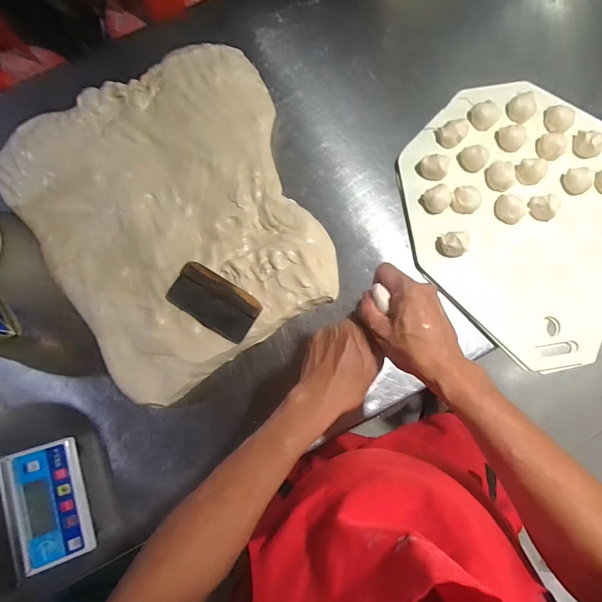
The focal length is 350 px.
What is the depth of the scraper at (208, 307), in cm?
58.1
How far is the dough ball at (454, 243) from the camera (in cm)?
60.5
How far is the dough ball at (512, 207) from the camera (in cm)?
61.5
